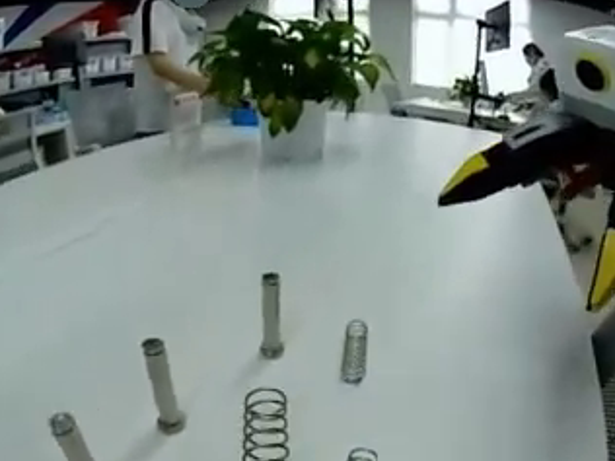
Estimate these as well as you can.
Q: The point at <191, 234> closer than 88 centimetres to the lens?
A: yes
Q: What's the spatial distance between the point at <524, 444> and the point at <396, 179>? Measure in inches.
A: Approximately 22.8 inches.
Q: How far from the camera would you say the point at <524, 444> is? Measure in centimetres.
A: It's about 19.3 centimetres away.
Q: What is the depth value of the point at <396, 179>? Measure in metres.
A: About 0.732 metres.
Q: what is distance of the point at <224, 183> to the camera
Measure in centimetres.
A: 69.3 centimetres from the camera.
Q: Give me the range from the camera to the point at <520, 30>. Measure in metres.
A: That's 4.134 metres.
